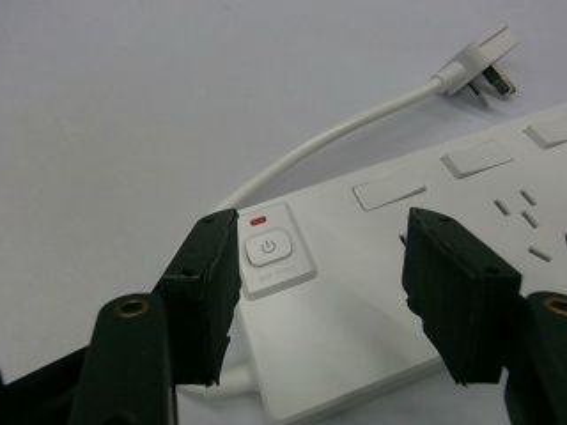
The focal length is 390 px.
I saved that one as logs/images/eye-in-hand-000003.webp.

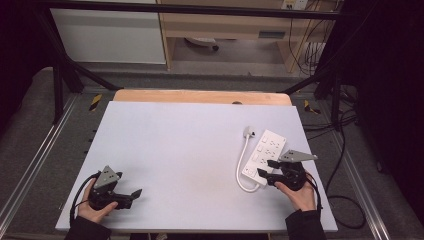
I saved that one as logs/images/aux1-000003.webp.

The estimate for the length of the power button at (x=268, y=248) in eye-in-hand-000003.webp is 2 centimeters.
